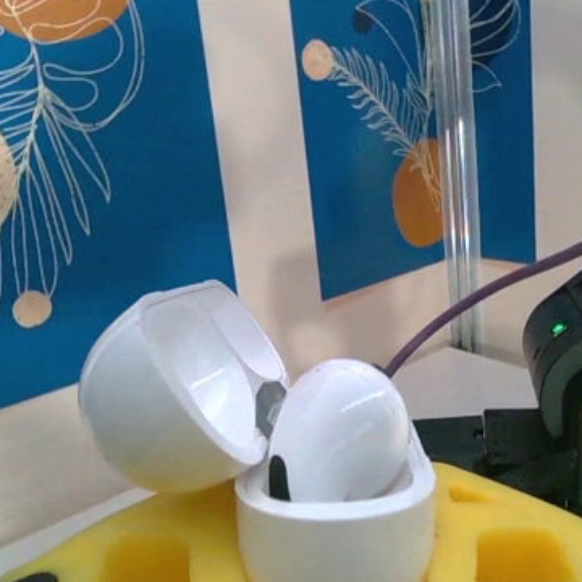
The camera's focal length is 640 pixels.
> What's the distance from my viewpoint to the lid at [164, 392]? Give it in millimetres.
62 millimetres
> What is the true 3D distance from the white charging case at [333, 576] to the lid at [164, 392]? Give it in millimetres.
23 millimetres
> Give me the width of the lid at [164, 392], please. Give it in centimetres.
2.0 centimetres
